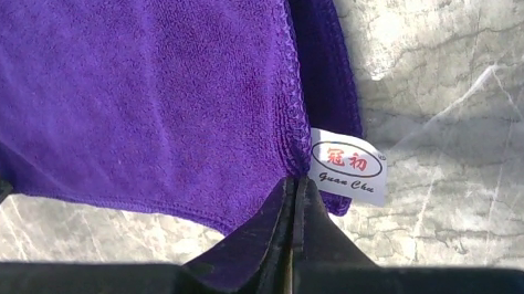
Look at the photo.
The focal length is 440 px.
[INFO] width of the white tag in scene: 0.026 m
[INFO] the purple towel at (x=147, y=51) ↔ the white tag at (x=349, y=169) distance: 0.105 m
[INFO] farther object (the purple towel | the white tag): the purple towel
